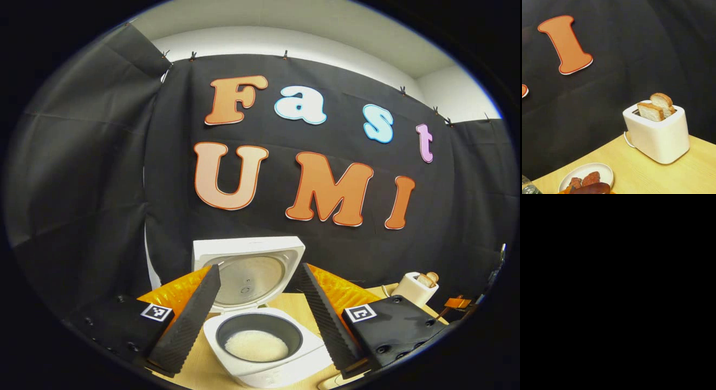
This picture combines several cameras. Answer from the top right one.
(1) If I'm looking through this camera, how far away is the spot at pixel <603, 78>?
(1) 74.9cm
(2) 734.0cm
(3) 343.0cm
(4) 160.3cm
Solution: 1
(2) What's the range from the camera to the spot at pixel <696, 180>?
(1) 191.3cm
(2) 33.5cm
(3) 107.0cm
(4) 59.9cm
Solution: 2
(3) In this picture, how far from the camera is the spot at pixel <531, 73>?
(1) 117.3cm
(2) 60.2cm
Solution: 2
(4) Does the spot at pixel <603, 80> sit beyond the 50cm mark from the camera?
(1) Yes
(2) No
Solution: 1
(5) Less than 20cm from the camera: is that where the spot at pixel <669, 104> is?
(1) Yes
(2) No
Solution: 2
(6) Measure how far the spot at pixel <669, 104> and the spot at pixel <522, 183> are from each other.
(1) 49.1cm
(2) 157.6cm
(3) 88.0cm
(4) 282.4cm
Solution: 1
